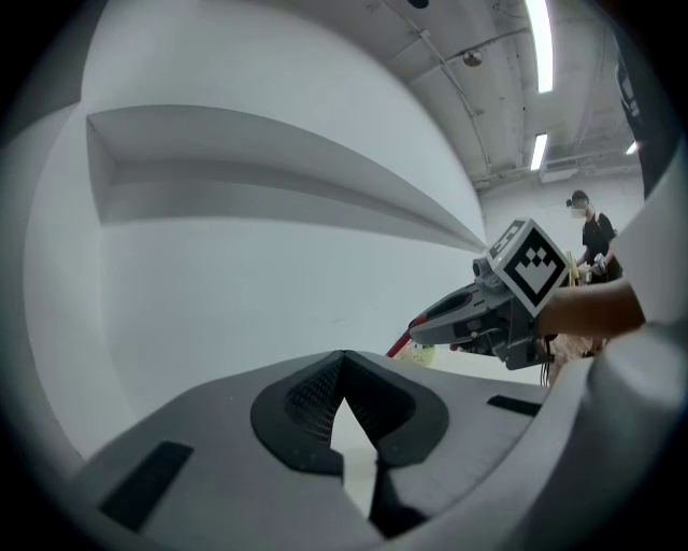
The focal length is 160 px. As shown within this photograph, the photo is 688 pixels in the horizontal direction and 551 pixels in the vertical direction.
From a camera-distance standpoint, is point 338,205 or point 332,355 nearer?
point 332,355

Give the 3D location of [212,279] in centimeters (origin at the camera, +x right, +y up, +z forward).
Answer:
(-27.3, -1.3, 28.5)

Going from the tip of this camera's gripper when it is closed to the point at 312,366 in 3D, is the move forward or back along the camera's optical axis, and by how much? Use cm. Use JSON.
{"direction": "back", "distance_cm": 2.7}

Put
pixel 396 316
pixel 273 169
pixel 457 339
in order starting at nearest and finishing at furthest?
pixel 457 339
pixel 273 169
pixel 396 316

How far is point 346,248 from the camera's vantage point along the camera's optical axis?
0.52 m

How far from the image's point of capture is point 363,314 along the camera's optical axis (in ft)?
1.78

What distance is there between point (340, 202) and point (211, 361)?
559 millimetres

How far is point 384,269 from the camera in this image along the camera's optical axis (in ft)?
2.06

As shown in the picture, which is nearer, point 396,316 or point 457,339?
point 457,339

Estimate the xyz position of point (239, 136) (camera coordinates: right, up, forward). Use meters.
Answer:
(-0.209, 0.274, 0.233)

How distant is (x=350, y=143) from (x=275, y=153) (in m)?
0.18

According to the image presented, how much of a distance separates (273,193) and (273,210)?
0.05 metres

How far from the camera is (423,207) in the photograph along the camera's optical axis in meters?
0.73

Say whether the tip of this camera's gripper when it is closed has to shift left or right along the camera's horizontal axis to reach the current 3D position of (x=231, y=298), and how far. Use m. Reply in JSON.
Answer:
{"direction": "left", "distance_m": 0.248}

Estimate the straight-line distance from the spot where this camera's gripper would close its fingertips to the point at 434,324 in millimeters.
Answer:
116

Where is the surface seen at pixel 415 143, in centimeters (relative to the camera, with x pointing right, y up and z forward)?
(35.7, 64.1, 64.0)

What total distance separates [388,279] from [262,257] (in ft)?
1.55

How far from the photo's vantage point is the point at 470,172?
2560mm

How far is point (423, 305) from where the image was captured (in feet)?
2.71

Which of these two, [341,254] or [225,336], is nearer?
[225,336]

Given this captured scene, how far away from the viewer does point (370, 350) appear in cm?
55.4

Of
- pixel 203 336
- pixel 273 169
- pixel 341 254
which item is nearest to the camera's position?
pixel 203 336

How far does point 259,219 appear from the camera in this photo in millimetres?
354

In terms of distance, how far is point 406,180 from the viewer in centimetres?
48.7

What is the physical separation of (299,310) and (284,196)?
0.998 feet

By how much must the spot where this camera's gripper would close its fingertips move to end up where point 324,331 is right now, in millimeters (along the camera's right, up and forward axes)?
(-63, -115, 333)

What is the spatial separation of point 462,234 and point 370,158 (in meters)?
1.59
